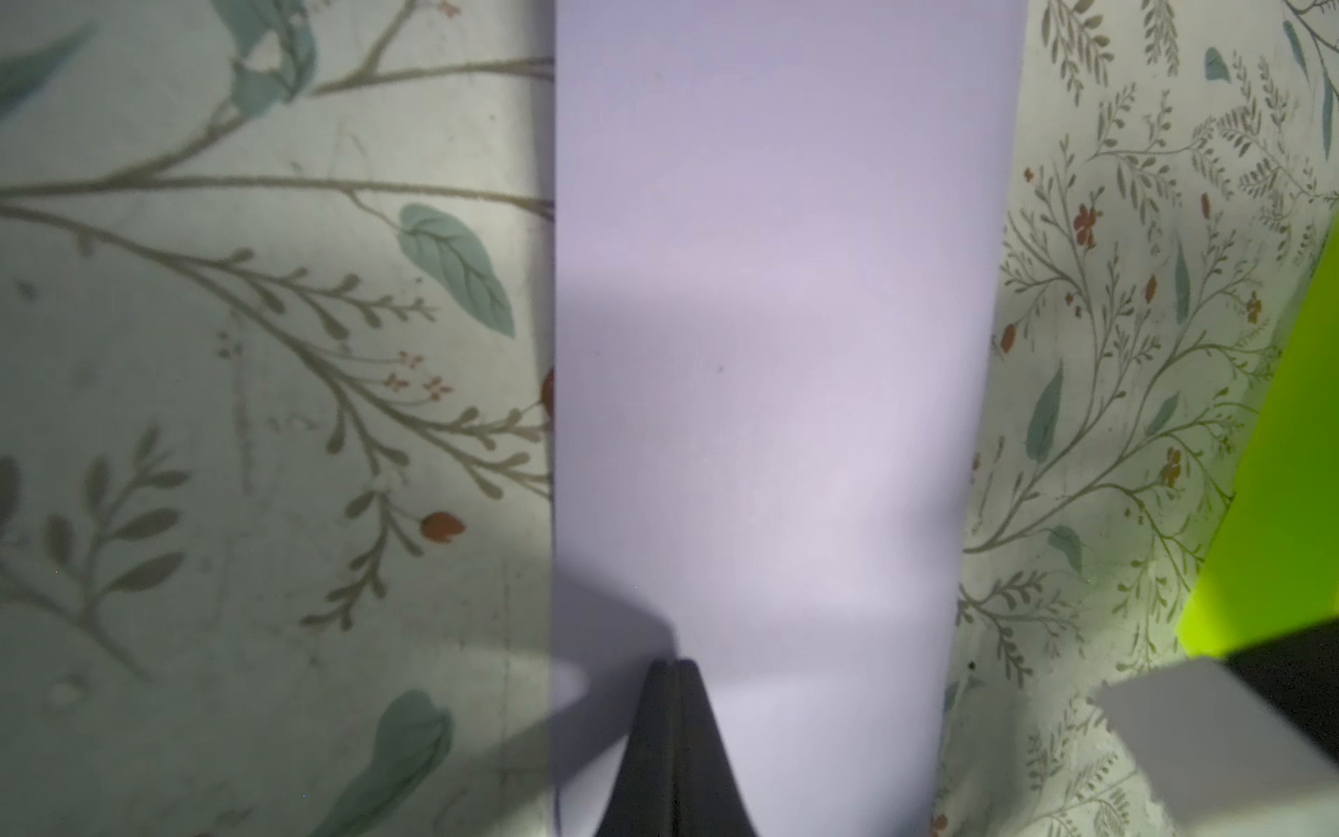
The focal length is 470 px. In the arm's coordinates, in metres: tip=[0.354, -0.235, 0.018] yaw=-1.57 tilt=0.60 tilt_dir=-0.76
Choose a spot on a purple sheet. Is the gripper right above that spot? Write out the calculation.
Purple sheet: at (783, 144)
Spot straight below the gripper: (661, 672)
Gap right in the picture ≈ 0.019 m
Gap up in the picture ≈ 0.098 m
Picture right, in the arm's axes = (cos(yaw), sin(yaw)) = (cos(-1.57), sin(-1.57)) = (0.001, -1.000)
Picture up, in the arm's axes = (-sin(yaw), cos(yaw)) = (1.000, 0.001)
Move = gap right · picture right + gap up · picture up = 0.019 · (0.001, -1.000) + 0.098 · (1.000, 0.001) = (0.098, -0.019) m
New position = tip + move = (0.354, -0.235) + (0.098, -0.019) = (0.452, -0.254) m
Length of the move = √(0.098² + (-0.019)²) = 0.100 m
Lined up (within 0.02 m)? 0.100 ≥ 0.02, so no
